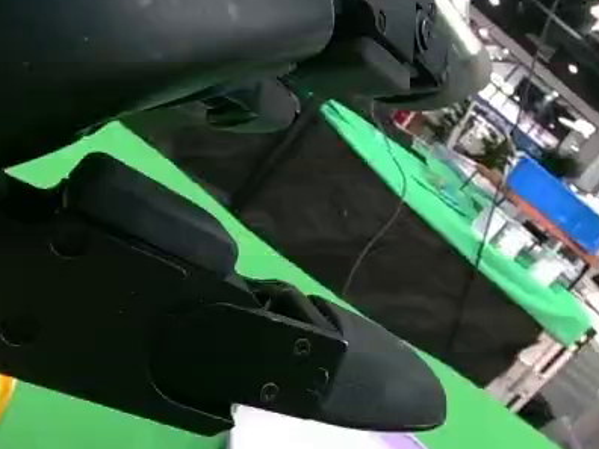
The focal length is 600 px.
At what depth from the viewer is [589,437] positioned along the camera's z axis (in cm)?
228.8

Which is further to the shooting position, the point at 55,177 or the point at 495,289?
the point at 495,289

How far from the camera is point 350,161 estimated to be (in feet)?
3.459

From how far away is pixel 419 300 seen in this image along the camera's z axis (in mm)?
1117

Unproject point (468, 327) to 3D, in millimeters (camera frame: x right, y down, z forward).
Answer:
(320, 196, 1117)

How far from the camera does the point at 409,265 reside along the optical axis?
3.602ft

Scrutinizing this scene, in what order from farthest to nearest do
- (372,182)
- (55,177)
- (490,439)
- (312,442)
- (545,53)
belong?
(545,53), (372,182), (490,439), (55,177), (312,442)

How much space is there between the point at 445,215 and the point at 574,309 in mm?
310

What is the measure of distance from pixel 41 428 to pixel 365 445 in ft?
0.712

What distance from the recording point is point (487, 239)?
3.599ft

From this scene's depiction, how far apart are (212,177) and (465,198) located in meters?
0.552

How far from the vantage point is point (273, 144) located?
3.519 ft

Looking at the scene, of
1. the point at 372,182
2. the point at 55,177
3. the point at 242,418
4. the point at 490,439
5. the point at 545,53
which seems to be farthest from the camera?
the point at 545,53

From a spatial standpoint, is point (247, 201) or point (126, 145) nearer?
point (126, 145)

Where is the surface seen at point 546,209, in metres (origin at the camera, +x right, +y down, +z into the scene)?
(0.505, -0.031, 1.184)

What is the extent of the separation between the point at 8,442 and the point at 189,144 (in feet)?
2.862

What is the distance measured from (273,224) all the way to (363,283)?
0.203 m

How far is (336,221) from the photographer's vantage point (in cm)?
109.3

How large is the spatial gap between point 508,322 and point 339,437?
2.605 ft

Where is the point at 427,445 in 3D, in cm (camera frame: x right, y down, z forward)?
(10.5, 18.2, 48.5)

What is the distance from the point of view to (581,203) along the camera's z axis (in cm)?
115.1

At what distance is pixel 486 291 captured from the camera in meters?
1.090

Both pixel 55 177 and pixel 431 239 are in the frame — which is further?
pixel 431 239
